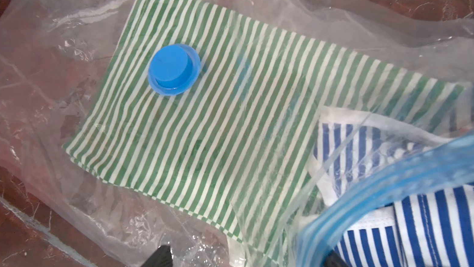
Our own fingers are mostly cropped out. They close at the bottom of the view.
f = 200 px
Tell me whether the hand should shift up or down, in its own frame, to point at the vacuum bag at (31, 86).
You'd move up.
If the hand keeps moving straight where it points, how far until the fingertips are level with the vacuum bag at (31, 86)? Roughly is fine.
16 cm forward.
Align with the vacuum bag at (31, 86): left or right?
Left, I think.
